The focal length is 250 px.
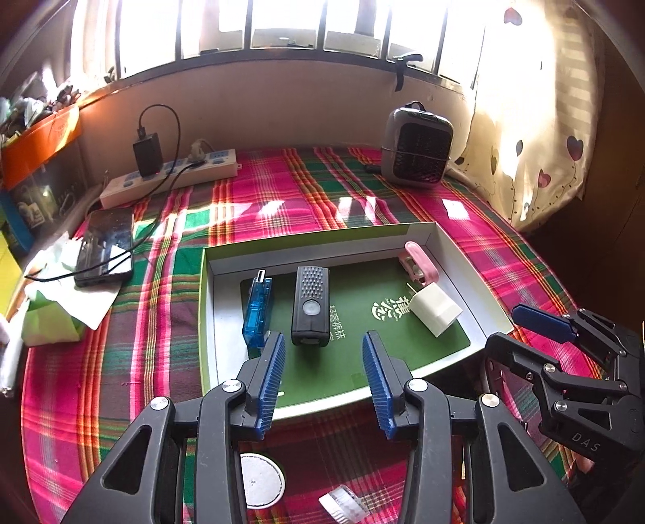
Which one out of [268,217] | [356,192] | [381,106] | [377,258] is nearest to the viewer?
[377,258]

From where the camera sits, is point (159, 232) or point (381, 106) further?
point (381, 106)

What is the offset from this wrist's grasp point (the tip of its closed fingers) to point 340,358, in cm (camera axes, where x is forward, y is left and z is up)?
(4.9, -1.5, -2.9)

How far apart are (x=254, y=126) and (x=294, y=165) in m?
0.14

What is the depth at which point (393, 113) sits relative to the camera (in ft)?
1.05

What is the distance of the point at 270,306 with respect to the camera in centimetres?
19.4

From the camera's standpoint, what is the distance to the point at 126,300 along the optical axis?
0.623 feet

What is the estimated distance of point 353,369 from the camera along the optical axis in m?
0.17

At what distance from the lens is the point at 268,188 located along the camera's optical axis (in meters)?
0.34

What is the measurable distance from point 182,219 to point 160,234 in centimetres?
3.7

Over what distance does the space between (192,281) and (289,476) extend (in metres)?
0.19

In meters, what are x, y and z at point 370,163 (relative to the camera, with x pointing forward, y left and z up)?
(0.447, -0.095, 0.216)

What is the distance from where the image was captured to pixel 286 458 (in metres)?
0.13

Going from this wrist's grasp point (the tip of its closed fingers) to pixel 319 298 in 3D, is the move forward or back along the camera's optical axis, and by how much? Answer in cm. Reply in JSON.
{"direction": "forward", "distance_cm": 5.8}

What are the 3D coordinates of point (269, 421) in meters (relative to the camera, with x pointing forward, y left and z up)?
(0.075, 0.018, -0.052)

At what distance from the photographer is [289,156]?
0.43m

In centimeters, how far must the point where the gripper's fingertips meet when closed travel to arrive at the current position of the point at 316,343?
4.7

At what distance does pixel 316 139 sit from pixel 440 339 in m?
0.46

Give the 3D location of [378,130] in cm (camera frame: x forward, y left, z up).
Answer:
(48.5, -12.9, 32.5)

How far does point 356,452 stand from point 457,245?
27.4 cm

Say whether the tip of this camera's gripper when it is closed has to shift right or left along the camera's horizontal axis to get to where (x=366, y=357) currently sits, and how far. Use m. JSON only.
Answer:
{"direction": "right", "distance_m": 0.021}

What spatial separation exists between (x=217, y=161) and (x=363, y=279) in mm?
299

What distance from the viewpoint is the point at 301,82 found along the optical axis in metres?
0.38

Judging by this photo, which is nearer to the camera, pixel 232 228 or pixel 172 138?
pixel 232 228

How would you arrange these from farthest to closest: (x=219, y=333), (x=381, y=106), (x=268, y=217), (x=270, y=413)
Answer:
(x=381, y=106), (x=268, y=217), (x=219, y=333), (x=270, y=413)

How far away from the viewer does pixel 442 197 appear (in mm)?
387

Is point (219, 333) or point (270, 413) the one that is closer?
point (270, 413)
